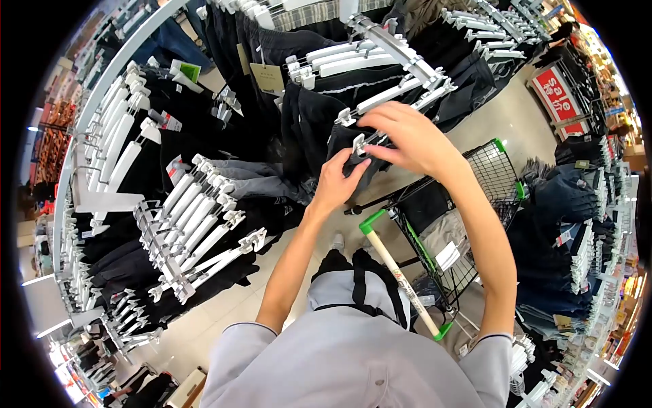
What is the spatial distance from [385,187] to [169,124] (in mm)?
1517

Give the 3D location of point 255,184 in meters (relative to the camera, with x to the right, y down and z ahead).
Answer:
(-0.183, -0.074, 0.443)

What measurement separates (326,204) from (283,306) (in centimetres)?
22.9

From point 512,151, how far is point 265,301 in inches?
101.60

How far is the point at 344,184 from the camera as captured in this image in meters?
0.399

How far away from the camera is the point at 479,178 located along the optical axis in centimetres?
103.5

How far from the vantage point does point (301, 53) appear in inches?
13.96

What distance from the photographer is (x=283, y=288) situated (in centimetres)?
39.5

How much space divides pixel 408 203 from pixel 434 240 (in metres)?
0.210

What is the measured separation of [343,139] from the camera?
0.436m

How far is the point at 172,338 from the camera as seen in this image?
1222 mm

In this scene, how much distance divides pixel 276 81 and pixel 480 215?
48.2 centimetres

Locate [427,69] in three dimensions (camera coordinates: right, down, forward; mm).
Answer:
(143, -232, 240)

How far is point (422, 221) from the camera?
0.928 meters

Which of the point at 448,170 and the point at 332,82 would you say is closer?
the point at 448,170

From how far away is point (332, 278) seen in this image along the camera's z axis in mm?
588

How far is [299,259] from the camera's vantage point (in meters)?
0.409

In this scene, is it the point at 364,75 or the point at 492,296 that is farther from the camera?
the point at 364,75

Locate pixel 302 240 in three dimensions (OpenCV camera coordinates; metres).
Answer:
(-0.066, 0.045, 0.407)

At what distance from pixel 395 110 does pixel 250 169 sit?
1.366 ft
